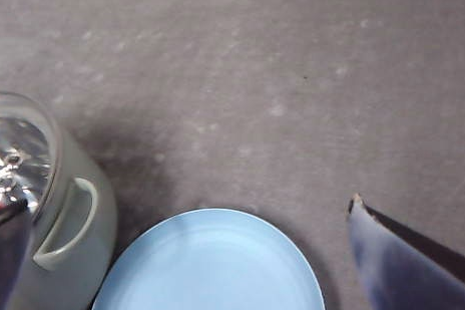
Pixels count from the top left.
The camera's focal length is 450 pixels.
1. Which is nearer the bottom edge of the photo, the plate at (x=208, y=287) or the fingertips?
the plate at (x=208, y=287)
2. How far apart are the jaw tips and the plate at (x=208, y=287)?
about 11.7 inches
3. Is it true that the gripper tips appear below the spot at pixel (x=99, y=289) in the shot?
no
